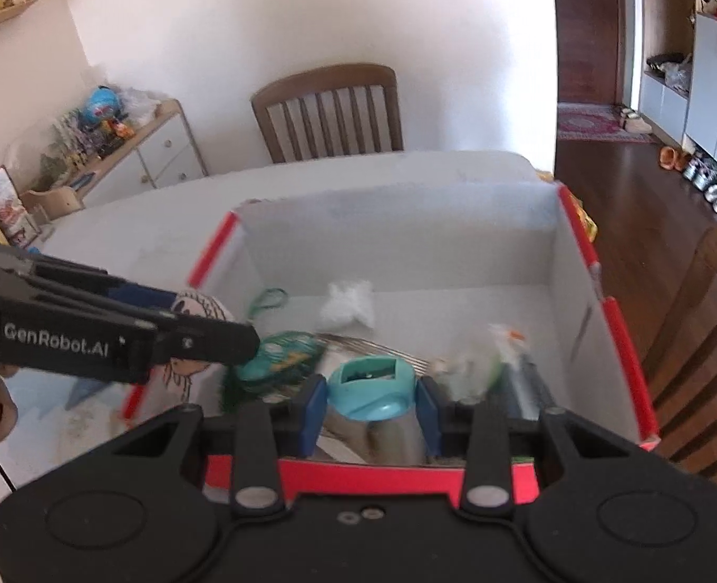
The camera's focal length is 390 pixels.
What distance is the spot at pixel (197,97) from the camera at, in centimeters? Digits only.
120.6
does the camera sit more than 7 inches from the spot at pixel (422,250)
yep
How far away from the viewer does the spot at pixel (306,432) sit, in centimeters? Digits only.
9.7
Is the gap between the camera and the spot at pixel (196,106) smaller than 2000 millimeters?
yep
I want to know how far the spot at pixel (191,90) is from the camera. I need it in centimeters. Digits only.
118.7
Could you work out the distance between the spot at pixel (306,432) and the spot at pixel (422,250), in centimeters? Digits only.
26.1
